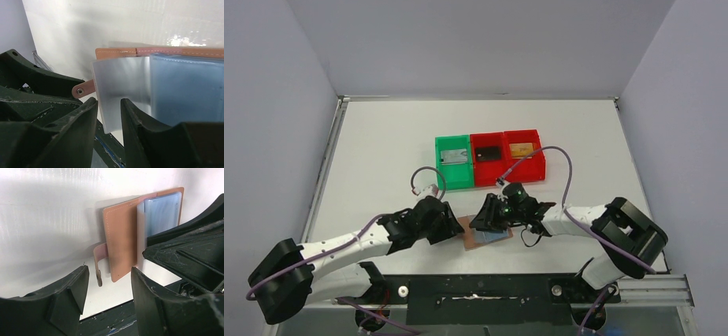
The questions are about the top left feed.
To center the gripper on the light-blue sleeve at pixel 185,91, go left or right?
Right.
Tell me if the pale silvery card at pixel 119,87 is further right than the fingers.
Yes.
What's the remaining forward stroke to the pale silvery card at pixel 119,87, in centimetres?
0.9 cm.
